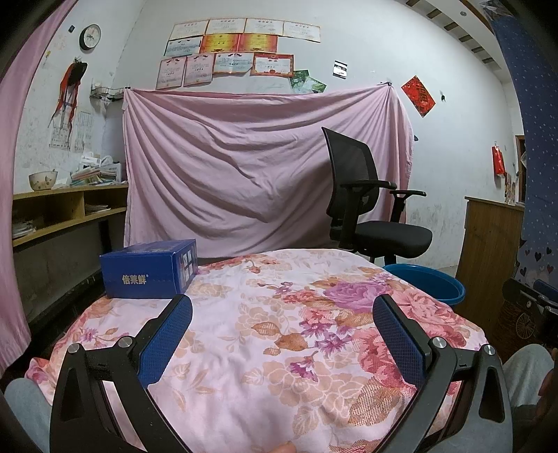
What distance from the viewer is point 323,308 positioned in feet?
0.92

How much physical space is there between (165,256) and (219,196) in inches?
37.53

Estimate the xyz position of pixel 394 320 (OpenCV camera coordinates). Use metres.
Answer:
(0.053, 0.039, 0.083)

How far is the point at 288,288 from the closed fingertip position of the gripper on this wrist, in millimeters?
237

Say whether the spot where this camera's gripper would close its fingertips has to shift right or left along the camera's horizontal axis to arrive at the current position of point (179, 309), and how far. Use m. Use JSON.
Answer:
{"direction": "left", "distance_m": 0.051}

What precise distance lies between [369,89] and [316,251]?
1.41 m

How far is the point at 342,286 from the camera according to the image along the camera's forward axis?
0.36m

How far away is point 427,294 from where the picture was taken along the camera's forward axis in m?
0.32

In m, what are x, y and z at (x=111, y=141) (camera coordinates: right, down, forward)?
(-1.163, -0.647, 1.026)

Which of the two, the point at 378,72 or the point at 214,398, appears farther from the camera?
the point at 378,72

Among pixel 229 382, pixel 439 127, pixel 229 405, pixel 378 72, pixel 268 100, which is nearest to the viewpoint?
pixel 229 405

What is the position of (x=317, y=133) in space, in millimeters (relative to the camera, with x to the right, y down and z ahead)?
(240, -645, 1236)

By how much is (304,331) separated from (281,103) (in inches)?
49.88

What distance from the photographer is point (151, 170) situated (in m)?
1.06

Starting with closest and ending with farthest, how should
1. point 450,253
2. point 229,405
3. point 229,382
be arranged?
point 229,405
point 229,382
point 450,253

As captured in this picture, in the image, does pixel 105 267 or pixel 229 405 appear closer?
pixel 229 405

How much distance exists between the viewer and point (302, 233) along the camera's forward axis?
1330 millimetres

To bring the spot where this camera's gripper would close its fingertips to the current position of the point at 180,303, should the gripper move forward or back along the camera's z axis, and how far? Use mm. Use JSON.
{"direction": "back", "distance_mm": 31}

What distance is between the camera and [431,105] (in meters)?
1.33

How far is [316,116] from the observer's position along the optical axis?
120.8cm

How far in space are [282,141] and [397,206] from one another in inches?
30.97

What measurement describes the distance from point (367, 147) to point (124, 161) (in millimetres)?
1528

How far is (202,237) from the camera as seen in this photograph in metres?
1.21

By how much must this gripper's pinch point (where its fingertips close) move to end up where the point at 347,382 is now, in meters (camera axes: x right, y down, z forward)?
(0.060, 0.096, 0.020)

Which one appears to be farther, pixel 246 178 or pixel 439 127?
pixel 439 127

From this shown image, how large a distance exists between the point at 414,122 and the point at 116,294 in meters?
2.04

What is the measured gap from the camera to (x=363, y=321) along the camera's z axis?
244 mm
